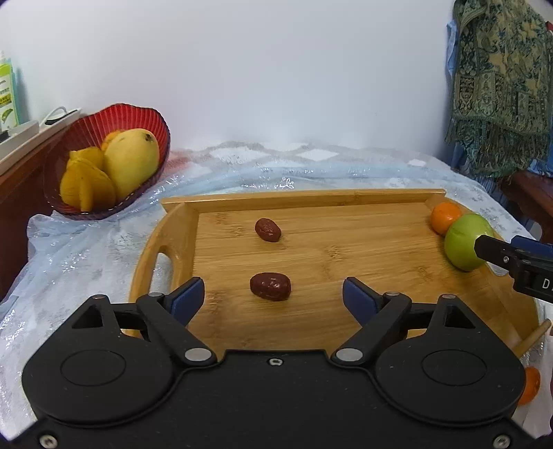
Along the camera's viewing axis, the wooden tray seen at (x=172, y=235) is 22 centimetres out.
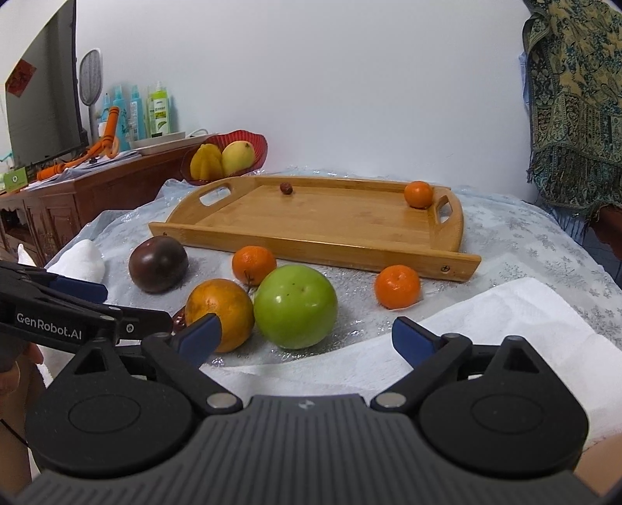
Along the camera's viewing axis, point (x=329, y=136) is 77 centimetres out.
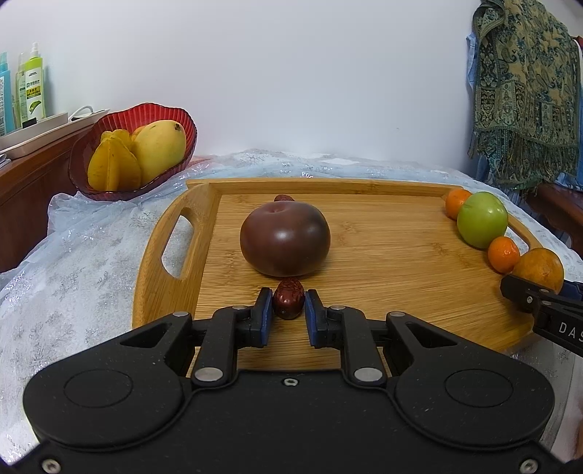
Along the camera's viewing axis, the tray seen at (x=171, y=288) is 16 centimetres out.
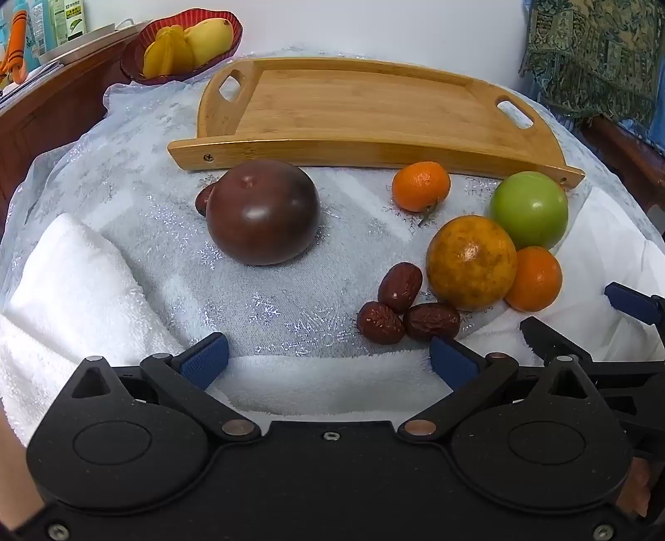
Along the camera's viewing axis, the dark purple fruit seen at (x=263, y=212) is 15 centimetres out.
